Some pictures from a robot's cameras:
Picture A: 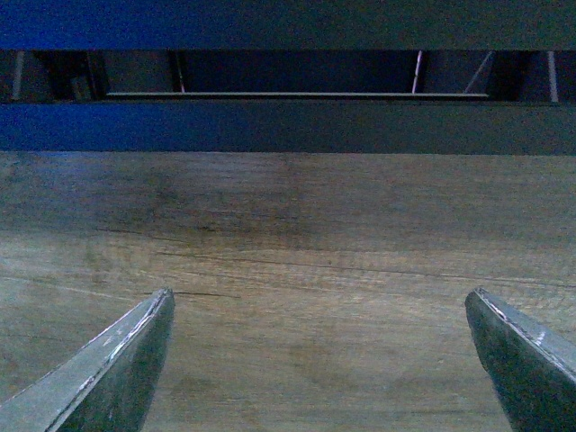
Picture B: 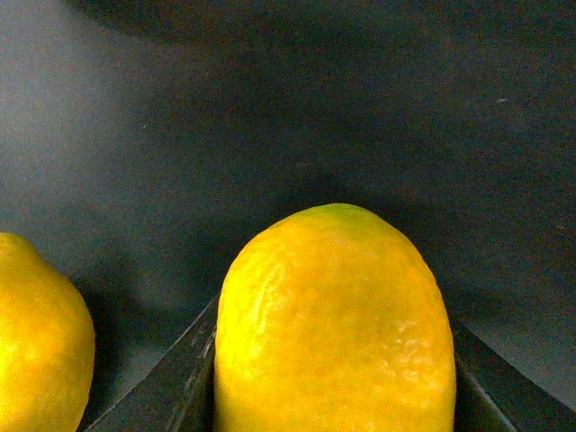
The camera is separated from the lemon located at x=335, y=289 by 0.065m.
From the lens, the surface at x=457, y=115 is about 0.134m away.
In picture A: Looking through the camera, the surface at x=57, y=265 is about 0.276m away.
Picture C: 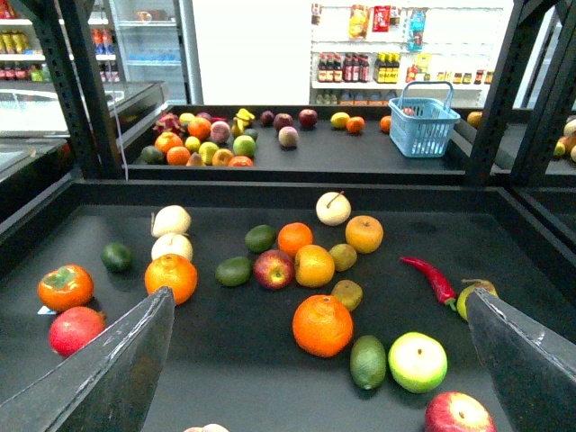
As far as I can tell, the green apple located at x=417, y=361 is 0.530m from the camera.
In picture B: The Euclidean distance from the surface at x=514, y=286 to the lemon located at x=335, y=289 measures 0.088m.
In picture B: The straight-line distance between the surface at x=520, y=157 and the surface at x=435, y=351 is 0.099m.
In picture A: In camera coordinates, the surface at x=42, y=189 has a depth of 0.249m.
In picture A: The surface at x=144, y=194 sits 0.246m from the camera.
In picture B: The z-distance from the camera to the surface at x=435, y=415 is 0.062m.
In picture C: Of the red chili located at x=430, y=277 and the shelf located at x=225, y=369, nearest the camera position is the shelf.
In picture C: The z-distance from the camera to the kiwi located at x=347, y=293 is 0.660m.
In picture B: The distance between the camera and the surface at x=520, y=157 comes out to 0.129m.
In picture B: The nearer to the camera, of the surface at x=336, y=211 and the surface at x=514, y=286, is the surface at x=336, y=211.
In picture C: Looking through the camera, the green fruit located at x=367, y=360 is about 0.545m away.
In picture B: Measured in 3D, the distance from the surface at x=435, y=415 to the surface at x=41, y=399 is 0.092m.
